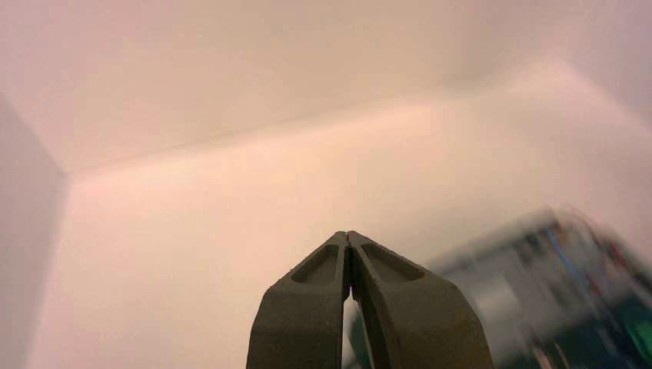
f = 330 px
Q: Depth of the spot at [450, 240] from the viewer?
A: about 19.9 inches
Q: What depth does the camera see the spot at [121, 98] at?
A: about 20.9 inches
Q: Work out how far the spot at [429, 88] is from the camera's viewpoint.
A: about 27.5 inches
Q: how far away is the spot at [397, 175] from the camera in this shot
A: about 22.8 inches
